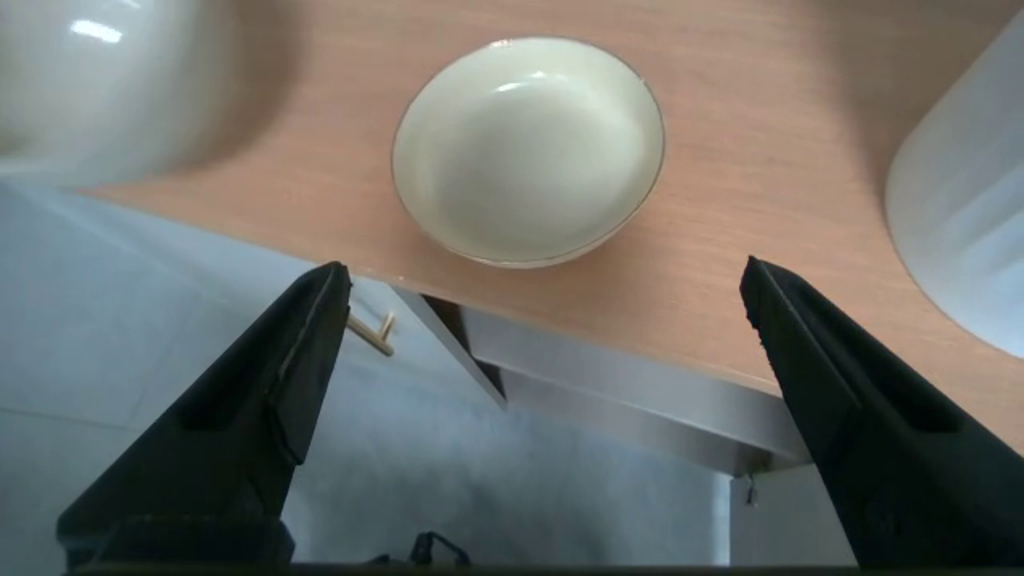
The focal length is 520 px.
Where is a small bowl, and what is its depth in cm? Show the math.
Pixel: (528, 154)
Edges: (438, 241), (619, 60)
Apparent size = √((619 - 438)² + (241 - 60)²) = 256 px
True size ≈ 14.7 cm
Distance = focal length · true size / apparent size = 520 · 14.7 / 256 = 29.9 cm
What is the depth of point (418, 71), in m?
0.36
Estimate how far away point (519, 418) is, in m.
1.00
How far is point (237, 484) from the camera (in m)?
0.07
